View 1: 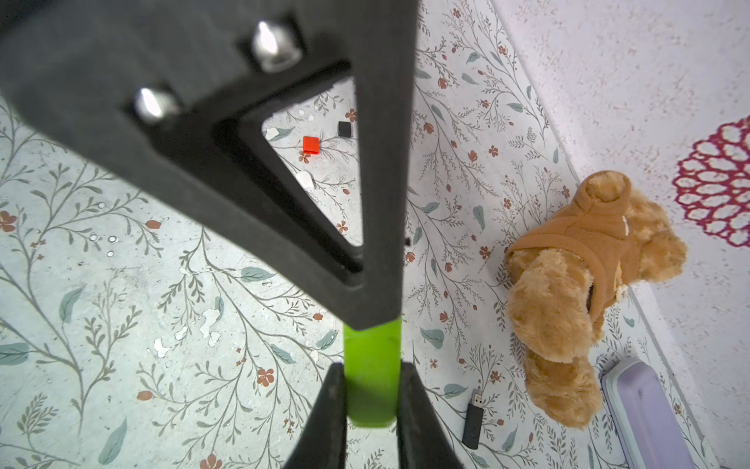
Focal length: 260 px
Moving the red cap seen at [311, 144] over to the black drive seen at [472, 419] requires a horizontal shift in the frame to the right.
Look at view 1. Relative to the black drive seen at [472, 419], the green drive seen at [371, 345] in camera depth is closer.
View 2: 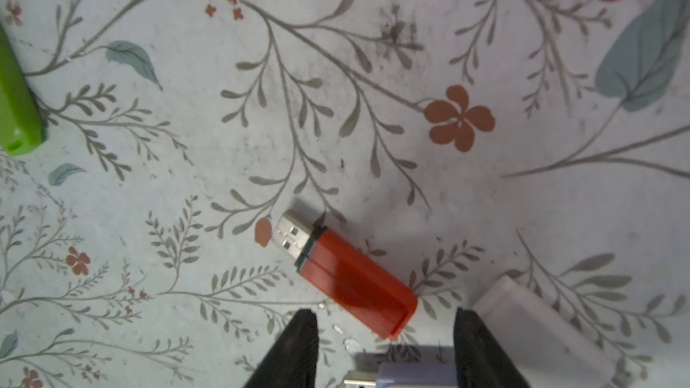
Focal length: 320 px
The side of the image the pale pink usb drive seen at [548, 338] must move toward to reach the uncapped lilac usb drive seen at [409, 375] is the left.
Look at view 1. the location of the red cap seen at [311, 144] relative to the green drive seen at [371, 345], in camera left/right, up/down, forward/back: 67 mm to the left, 122 mm up and 210 mm forward
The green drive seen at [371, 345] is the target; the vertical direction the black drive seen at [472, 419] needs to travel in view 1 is up.
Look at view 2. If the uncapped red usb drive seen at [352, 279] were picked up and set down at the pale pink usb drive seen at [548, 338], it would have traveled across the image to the right.
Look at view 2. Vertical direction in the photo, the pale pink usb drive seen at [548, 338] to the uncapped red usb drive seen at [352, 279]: up.
